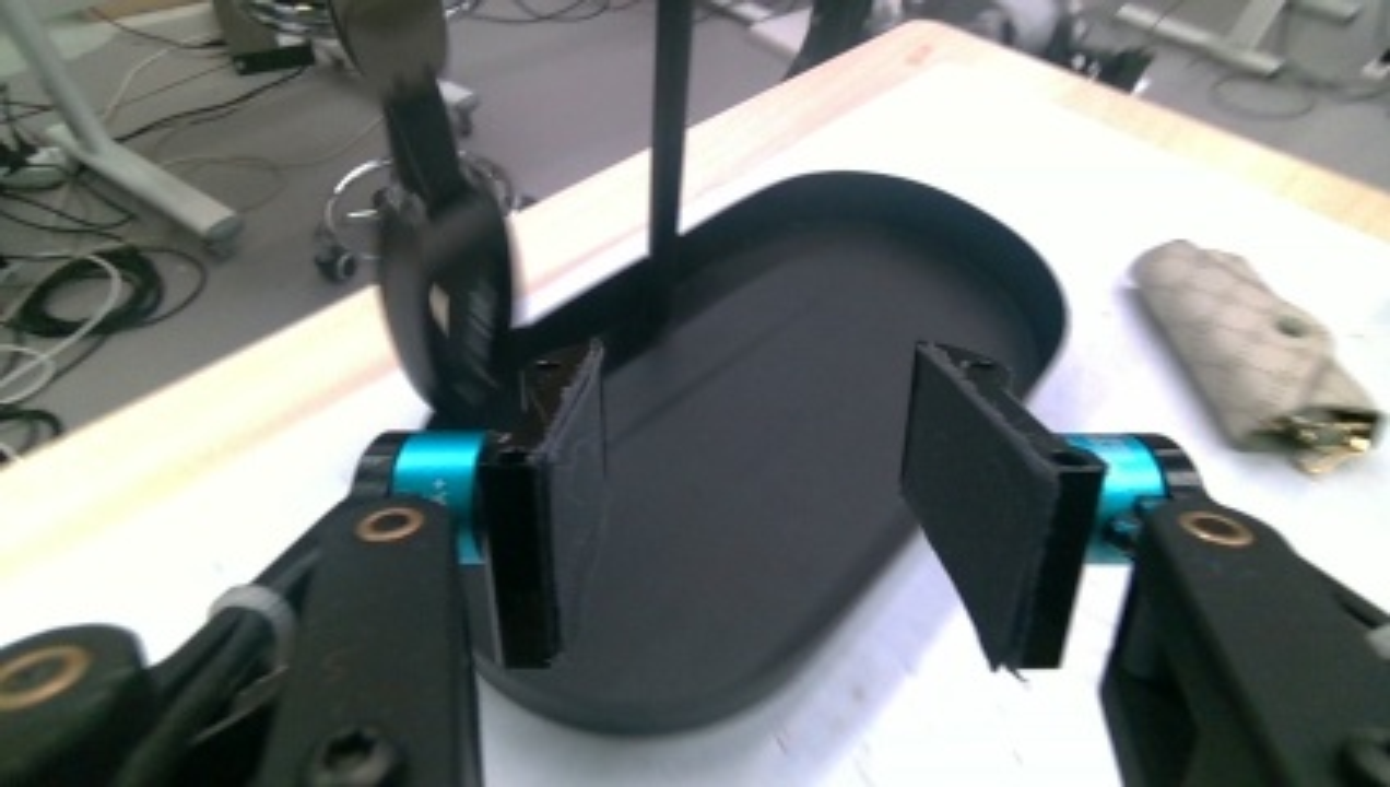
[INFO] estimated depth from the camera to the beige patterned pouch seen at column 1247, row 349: 297 mm
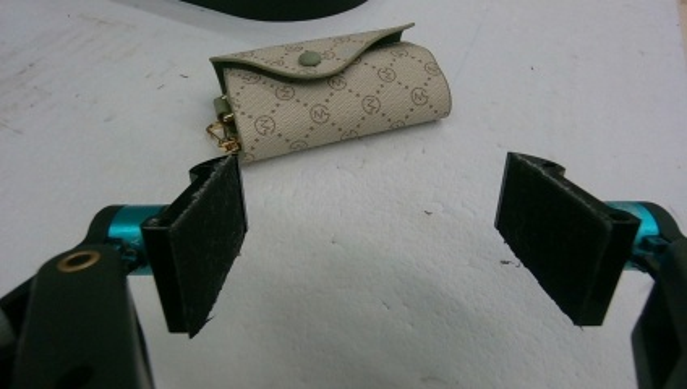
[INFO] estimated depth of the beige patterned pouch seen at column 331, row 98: 156 mm
